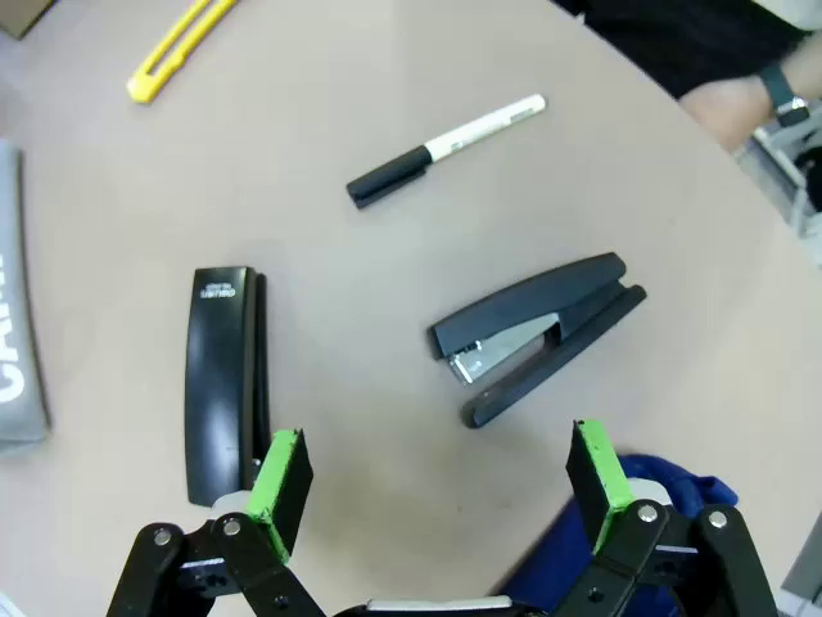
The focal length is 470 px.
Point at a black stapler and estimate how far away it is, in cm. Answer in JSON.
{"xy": [569, 305], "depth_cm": 23.5}
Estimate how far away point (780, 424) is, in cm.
27.3
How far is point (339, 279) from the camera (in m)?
0.247
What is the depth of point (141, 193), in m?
0.238
